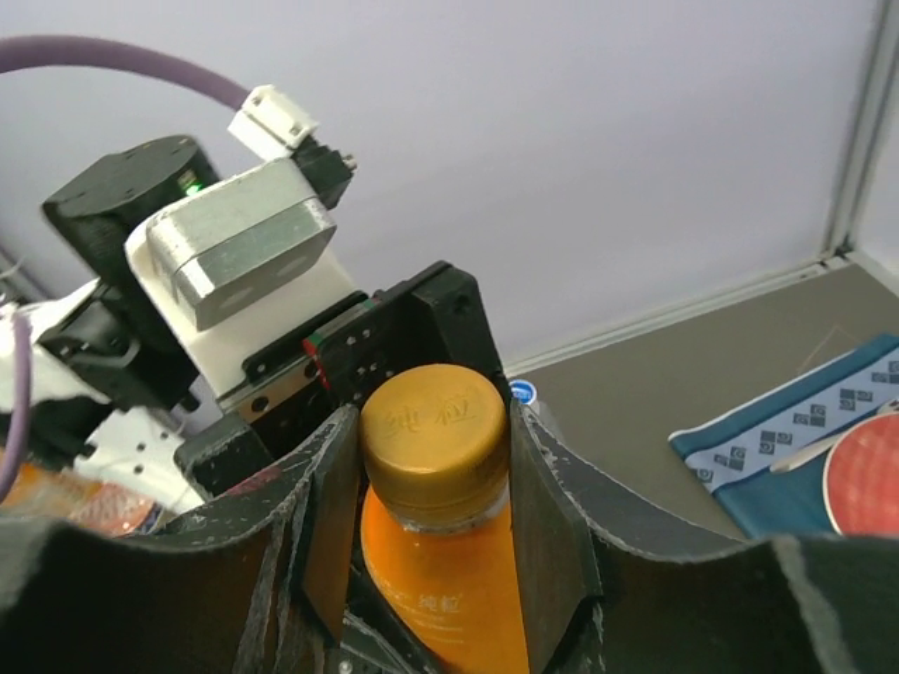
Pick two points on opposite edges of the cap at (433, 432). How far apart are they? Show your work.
Actual size: about 4.2 cm
Edge pixels: (429, 366), (440, 525)
Size in pixels = sqrt((440 - 429)^2 + (525 - 366)^2) = 159 px
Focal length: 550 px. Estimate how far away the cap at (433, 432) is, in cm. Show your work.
Distance = focal length * actual size / size in pixels = 550 * 4.2 / 159 = 14.5 cm
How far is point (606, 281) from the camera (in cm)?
79.0
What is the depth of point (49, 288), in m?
0.656
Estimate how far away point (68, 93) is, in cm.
52.2
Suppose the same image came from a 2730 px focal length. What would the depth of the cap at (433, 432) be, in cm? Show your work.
Distance = focal length * actual size / size in pixels = 2730 * 4.2 / 159 = 72.1 cm
